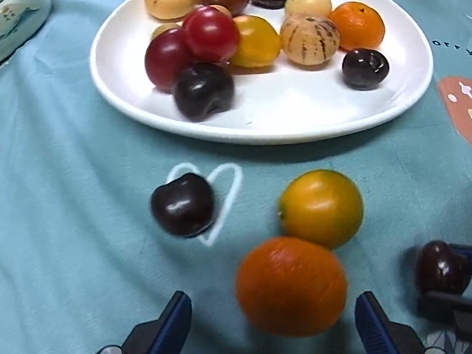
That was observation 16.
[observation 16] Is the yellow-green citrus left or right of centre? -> right
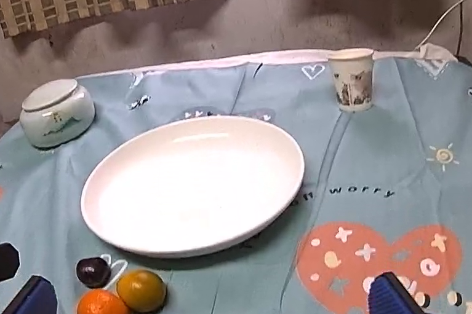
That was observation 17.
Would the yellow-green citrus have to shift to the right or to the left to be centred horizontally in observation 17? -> right
